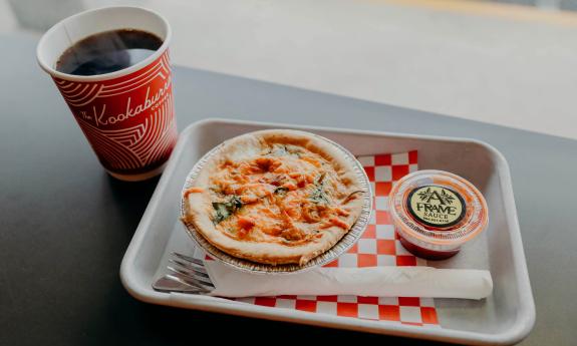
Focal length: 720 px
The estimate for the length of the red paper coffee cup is 12.1 centimetres.
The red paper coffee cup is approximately 7.2 centimetres in width.
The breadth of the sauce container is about 6.6 centimetres.
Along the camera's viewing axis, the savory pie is 48.7 centimetres out.
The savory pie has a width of 12.0 centimetres.
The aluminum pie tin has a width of 11.7 centimetres.
